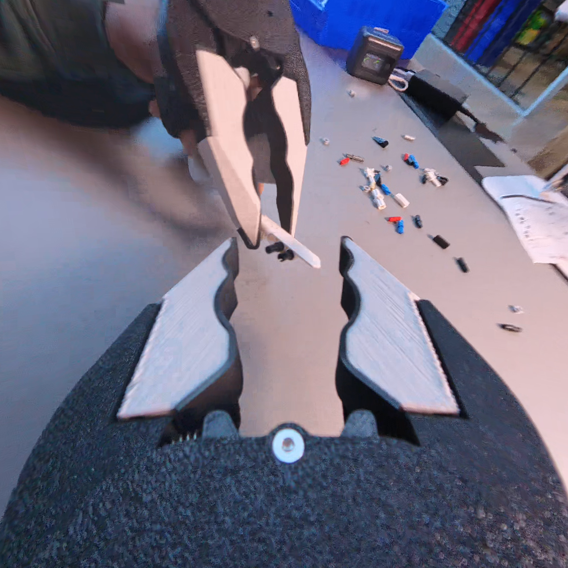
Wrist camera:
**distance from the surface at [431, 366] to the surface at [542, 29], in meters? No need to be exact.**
5.48 m

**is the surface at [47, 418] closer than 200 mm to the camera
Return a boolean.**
True

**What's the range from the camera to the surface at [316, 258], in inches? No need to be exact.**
6 in

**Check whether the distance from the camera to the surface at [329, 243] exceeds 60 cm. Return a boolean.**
False

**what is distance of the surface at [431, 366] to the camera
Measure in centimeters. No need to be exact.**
7 cm

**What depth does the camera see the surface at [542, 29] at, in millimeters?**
3169 mm

